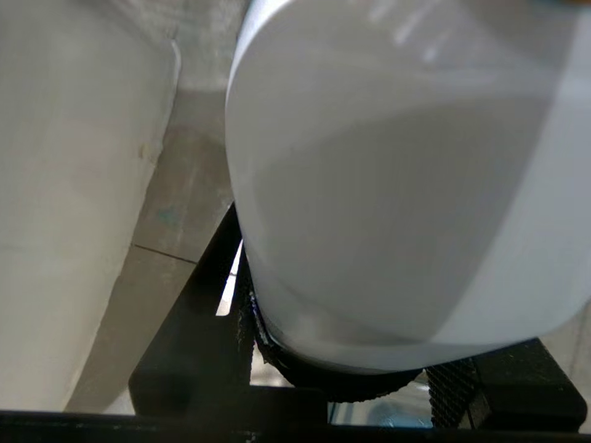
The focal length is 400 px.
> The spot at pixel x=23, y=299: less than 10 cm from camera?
no
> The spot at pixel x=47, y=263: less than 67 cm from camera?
yes
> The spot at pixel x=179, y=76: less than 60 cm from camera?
yes
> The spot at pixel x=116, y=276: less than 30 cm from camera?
no
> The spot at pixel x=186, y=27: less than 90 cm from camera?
yes
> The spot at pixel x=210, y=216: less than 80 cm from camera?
yes
